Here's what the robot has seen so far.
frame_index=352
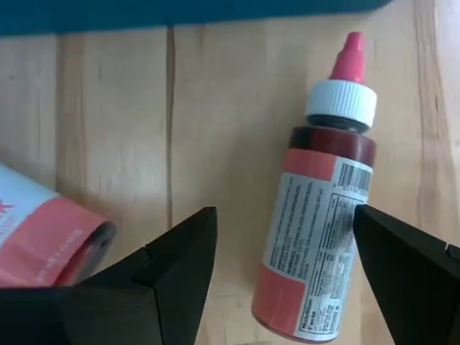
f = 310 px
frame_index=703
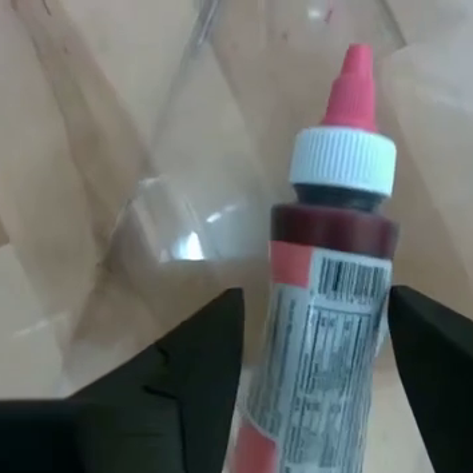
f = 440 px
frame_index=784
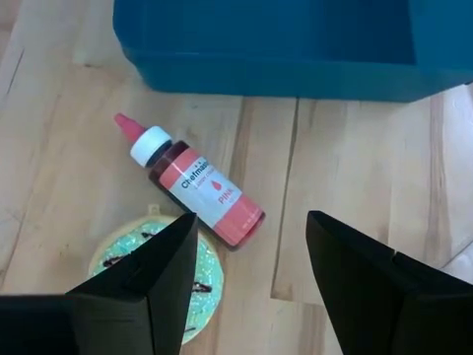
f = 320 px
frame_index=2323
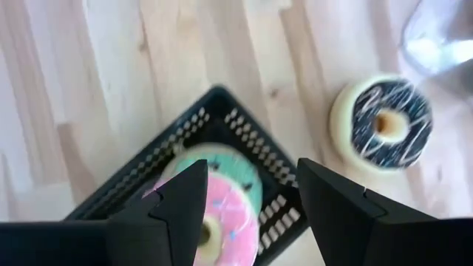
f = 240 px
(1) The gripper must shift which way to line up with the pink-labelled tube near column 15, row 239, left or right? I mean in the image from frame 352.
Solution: From what I can see, left.
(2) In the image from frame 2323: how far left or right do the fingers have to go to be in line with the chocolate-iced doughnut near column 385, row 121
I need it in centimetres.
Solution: Probably 10.8 cm to the right.
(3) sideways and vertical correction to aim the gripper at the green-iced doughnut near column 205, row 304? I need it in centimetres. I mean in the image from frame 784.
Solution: 2.5 cm to the left and 8.3 cm down, roughly.
